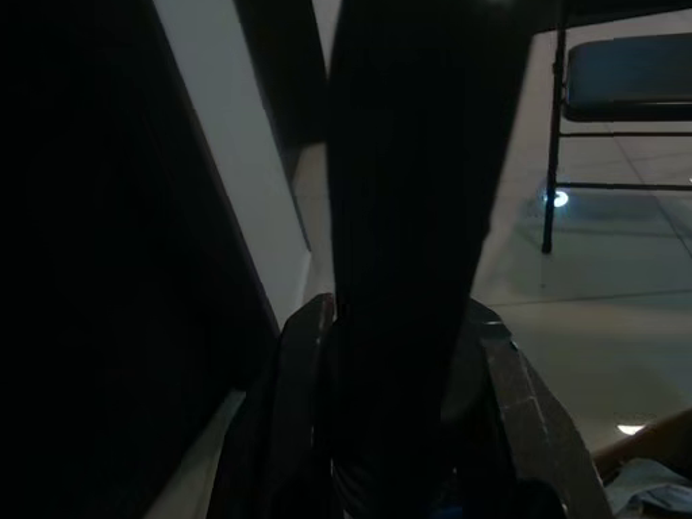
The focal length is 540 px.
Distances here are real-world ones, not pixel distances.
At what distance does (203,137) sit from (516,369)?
76.6cm

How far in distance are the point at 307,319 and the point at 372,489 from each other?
1.09 inches

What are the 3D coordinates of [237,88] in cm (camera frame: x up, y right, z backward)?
(27.4, -17.4, -87.2)

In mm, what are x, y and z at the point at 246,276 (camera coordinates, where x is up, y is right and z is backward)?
(-29, -159, -873)

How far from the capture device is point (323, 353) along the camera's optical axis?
3.05 inches

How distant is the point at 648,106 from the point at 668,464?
631 millimetres

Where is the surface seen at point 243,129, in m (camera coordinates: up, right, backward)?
(0.212, -0.166, -0.887)

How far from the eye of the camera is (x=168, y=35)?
71.0 centimetres

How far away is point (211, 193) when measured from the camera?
0.798m

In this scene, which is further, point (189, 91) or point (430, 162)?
point (189, 91)

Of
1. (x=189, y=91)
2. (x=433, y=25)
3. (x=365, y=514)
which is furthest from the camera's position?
(x=189, y=91)

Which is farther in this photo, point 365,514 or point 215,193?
point 215,193

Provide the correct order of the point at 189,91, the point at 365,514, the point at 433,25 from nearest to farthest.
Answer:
1. the point at 433,25
2. the point at 365,514
3. the point at 189,91

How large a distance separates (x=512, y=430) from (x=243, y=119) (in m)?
0.878

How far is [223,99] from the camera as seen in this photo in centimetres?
83.5

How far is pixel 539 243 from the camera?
4.005ft

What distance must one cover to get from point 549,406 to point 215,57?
839 mm

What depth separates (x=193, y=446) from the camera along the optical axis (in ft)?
3.261

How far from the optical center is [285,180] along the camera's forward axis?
104.4 centimetres

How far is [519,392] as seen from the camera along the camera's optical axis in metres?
0.072

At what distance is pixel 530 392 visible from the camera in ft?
0.238

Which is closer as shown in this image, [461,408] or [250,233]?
[461,408]
